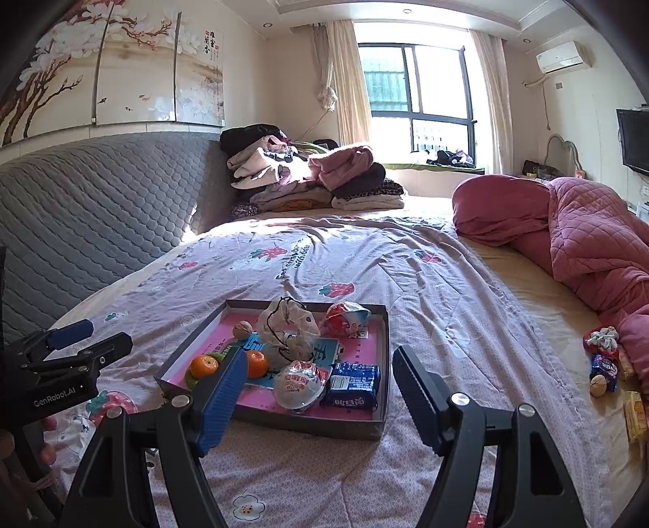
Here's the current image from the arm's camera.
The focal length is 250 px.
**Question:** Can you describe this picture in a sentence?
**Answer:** A bedroom seen past black and blue gripper jaws, with a shallow box of small items on a patterned bedsheet, folded clothes piled near the headboard and a window in the background.

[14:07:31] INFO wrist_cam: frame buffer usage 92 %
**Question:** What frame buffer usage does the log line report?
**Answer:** The log line reports a frame buffer usage of 92 %.

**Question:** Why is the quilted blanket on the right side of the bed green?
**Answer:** The quilted blanket on the right is pink, not green.

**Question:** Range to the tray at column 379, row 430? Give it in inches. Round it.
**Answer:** 8 in

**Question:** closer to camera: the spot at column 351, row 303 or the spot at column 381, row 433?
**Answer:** the spot at column 381, row 433

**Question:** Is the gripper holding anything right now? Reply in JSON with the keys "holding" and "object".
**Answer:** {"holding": false, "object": null}

